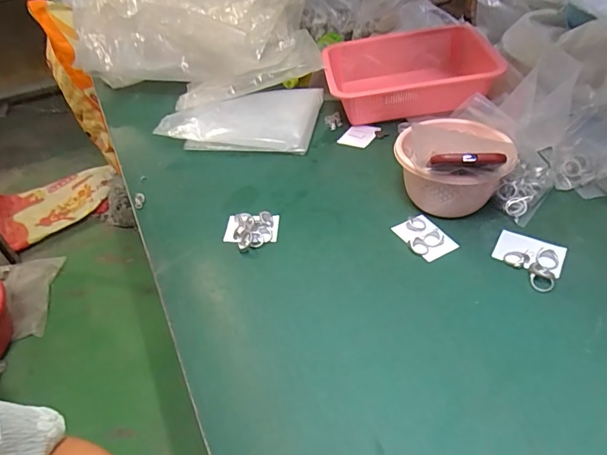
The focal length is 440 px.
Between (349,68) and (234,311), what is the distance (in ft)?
2.148

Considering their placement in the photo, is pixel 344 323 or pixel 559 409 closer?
pixel 559 409

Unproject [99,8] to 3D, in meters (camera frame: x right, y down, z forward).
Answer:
(-0.458, -0.491, 0.978)

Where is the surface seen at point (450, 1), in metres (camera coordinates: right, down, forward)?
(0.367, -0.564, 1.087)

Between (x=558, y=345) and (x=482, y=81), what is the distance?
466mm

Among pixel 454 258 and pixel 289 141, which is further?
pixel 289 141

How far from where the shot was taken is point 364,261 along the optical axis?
1.792 ft

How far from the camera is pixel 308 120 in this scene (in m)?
0.765

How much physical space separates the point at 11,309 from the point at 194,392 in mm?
1458

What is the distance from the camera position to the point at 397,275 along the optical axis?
52.7 centimetres

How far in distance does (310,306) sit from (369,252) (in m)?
0.111

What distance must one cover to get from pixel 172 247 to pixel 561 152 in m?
0.592

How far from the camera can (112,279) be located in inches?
60.97

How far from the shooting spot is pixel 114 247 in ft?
5.448

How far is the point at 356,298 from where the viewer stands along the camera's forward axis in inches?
19.84

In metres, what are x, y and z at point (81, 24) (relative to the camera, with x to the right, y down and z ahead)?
(-0.514, -0.470, 1.009)

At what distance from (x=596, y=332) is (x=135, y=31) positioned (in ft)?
3.171

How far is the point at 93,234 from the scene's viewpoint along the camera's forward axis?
1743 mm

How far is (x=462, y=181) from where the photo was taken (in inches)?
20.55

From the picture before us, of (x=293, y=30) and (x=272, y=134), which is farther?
(x=293, y=30)

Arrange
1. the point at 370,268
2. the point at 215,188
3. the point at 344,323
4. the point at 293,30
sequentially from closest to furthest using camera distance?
1. the point at 344,323
2. the point at 370,268
3. the point at 215,188
4. the point at 293,30

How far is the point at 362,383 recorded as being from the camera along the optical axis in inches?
16.64

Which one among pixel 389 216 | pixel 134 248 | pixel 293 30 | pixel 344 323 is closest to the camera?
pixel 344 323
